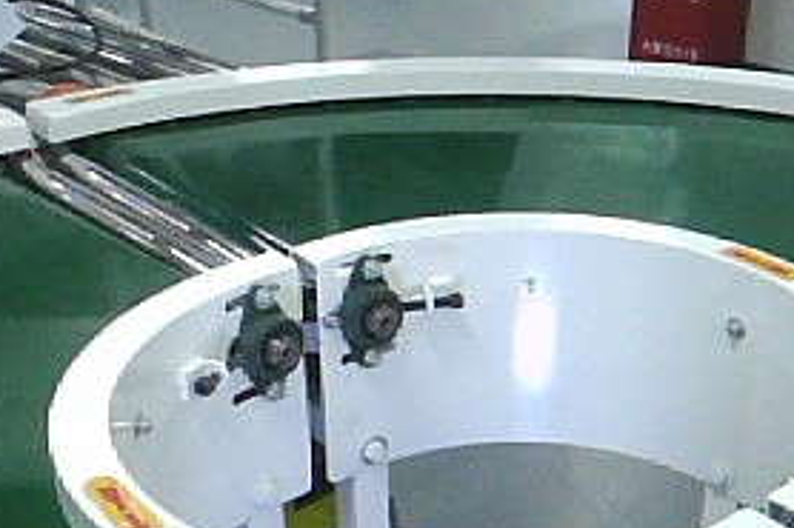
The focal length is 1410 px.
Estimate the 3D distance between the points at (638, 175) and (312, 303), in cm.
45.6
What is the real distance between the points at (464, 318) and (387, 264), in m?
0.101
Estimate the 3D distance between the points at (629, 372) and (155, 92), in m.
0.717
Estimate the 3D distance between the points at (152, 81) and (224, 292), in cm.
62.0
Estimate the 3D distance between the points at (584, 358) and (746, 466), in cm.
18.5
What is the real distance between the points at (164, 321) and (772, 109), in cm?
88.6
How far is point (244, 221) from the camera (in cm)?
144.0
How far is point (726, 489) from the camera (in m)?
1.303
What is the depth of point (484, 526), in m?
2.284
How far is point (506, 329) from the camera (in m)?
1.333
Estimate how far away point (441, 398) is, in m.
1.353
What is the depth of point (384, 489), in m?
1.367
